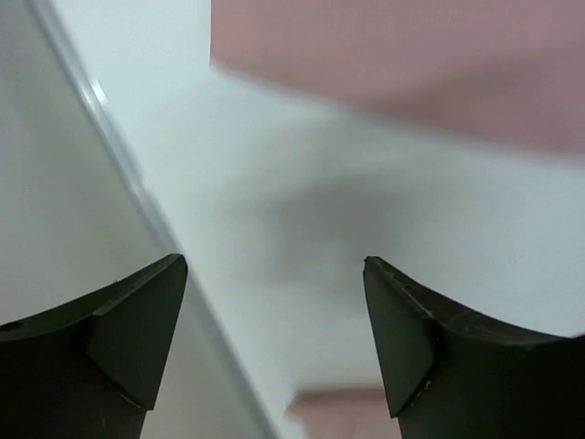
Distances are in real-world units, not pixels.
Going straight from the spot at [206, 141] to the spot at [457, 69] covers fourteen centimetres.
Going straight from the spot at [223, 228] to the spot at [154, 121] covers eight centimetres.
Going straight from the spot at [34, 203] to the spot at [422, 320] covers twenty-eight centimetres.
